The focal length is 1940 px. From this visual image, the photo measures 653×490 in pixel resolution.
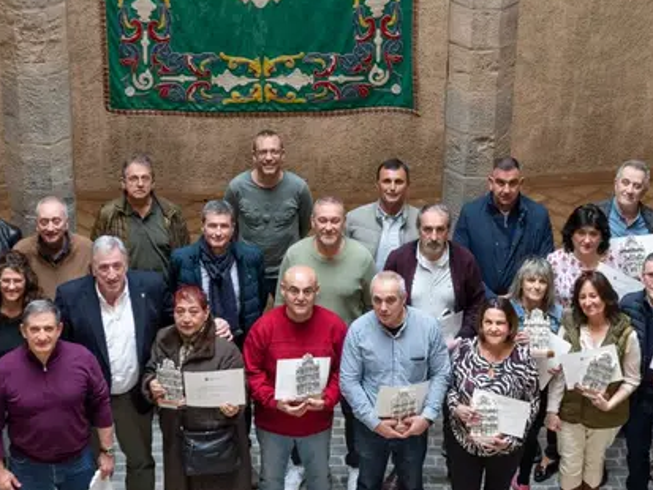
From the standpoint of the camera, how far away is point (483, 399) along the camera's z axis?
9284 mm

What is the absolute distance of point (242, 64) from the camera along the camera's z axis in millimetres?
13332

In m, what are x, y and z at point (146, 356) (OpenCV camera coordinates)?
(-0.91, 0.56, 9.76)

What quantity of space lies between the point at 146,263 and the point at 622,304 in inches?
101

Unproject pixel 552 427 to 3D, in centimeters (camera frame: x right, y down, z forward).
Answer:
(116, 94, 994)

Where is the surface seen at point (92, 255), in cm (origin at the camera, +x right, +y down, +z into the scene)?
(-116, 5, 957)

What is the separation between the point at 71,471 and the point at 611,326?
2.75m

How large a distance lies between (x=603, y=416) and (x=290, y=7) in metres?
4.39

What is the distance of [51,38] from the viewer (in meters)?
11.1

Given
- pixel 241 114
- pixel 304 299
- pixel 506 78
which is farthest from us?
pixel 241 114

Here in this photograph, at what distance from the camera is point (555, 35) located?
1420cm

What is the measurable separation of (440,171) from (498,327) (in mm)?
5408

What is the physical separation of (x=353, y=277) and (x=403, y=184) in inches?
28.5

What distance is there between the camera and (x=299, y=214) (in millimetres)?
10838

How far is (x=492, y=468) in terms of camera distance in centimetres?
953

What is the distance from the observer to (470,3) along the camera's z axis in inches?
443

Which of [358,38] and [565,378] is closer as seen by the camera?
[565,378]

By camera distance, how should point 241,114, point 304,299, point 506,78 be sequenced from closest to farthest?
point 304,299
point 506,78
point 241,114

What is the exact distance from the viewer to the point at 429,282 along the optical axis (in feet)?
33.3

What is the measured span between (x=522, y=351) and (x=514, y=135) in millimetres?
5384

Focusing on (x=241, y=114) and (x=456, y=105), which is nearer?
(x=456, y=105)

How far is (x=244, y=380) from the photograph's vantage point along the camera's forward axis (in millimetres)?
9420

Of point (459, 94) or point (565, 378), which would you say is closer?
point (565, 378)
